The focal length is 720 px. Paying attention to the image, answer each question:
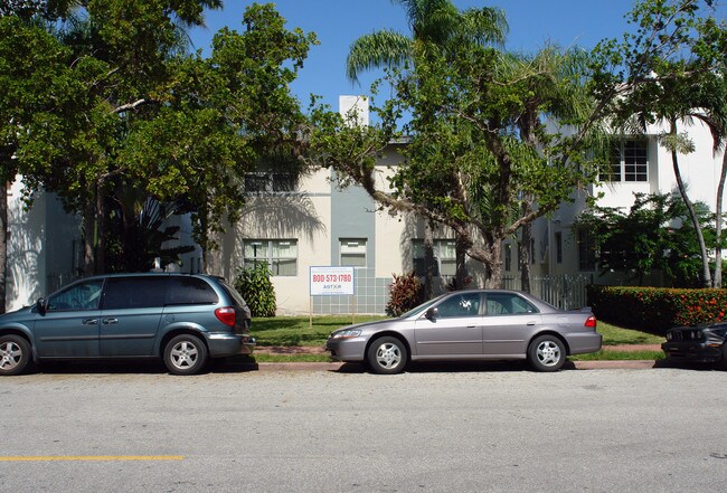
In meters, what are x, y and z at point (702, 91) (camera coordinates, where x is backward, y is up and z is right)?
(-17.33, 3.75, 8.19)

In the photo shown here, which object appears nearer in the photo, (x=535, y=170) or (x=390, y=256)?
(x=535, y=170)

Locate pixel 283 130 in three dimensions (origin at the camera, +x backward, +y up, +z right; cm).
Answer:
(-1434, 232, -160)

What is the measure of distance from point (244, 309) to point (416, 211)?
4.39 m

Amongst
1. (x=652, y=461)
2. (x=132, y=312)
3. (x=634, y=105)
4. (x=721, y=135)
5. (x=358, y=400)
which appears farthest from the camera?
(x=721, y=135)

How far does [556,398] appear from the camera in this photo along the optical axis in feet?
32.4

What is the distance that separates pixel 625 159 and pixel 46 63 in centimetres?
1686

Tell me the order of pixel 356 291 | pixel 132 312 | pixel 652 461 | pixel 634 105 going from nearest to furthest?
pixel 652 461, pixel 132 312, pixel 634 105, pixel 356 291

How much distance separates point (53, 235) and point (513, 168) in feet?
46.5

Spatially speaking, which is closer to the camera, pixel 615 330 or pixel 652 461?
pixel 652 461

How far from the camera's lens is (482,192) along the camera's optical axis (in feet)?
66.7

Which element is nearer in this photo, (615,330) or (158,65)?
(158,65)

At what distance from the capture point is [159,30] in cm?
1468

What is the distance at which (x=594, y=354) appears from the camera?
13875 millimetres

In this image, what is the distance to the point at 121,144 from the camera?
1420 centimetres

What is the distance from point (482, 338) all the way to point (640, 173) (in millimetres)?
12885

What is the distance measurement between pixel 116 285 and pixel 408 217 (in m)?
12.9

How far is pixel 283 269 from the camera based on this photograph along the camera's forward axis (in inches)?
940

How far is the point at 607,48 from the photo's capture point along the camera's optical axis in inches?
536

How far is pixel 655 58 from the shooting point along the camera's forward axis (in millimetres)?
13352

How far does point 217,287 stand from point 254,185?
38.2ft

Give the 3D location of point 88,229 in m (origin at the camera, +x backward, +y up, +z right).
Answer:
(-17.30, 0.40, -6.61)

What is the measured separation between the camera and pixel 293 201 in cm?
2370
